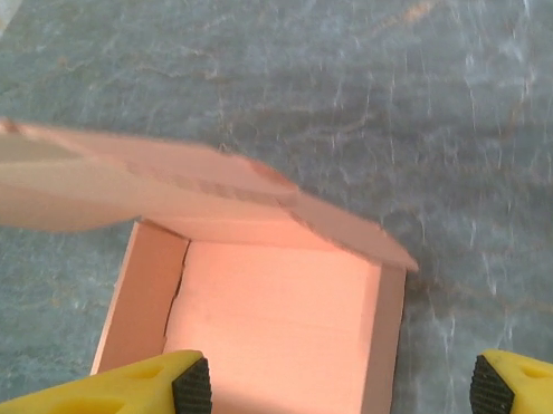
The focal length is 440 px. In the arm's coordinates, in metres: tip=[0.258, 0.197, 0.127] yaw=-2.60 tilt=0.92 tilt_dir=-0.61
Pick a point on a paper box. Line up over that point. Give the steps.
Paper box: pixel (248, 271)
Going straight down, the gripper lands at: (462, 369)
Gap right in the image: about -0.116 m
Gap up in the image: about 0.053 m
Image right, in the arm's axes = (cos(yaw), sin(yaw)) = (cos(-2.60), sin(-2.60)) = (-0.857, -0.516)
Image up, in the arm's axes = (-sin(yaw), cos(yaw)) = (0.516, -0.857)
Move = gap right * image right + gap up * image up = -0.116 * (-0.857, -0.516) + 0.053 * (0.516, -0.857) = (0.127, 0.014) m
Goal = tip + move = (0.258, 0.197) + (0.127, 0.014) = (0.385, 0.211) m
Length of the move = sqrt(0.127^2 + 0.014^2) = 0.128 m
Lined up before moving (within 0.02 m)? 0.128 >= 0.02, so no
